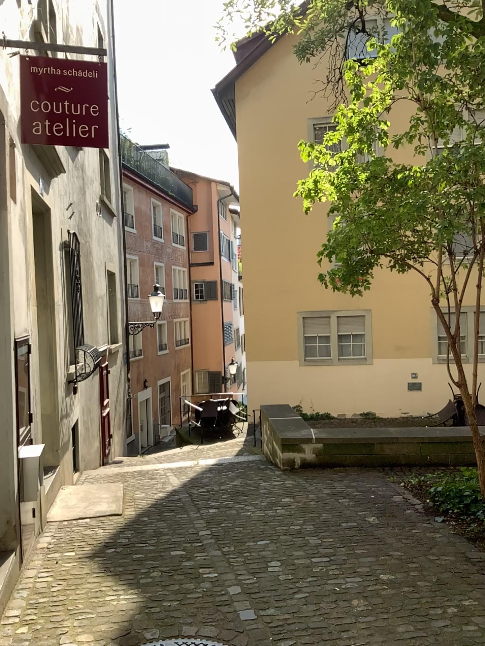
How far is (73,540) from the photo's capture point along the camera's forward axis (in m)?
4.10

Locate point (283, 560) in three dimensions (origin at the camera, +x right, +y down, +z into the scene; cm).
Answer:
(27, 161, 364)

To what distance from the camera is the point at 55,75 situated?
2.89 m

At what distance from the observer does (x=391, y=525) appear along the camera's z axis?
14.3 ft

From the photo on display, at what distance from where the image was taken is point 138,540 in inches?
160

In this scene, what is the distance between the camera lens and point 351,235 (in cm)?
483

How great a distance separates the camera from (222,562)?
362 cm

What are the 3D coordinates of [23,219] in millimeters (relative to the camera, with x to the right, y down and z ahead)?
(-1457, -671, 3574)

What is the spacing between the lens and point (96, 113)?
9.58 ft

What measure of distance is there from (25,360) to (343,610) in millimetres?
2469

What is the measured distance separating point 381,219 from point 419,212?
0.47 metres

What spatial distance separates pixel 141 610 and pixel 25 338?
6.01 feet

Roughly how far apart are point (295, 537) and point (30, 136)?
10.7ft

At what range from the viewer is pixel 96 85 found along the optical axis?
2934 mm

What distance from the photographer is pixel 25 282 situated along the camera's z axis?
358cm

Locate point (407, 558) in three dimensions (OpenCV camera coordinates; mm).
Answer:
(1101, 1598, 3654)

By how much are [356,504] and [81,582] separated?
2.57 m
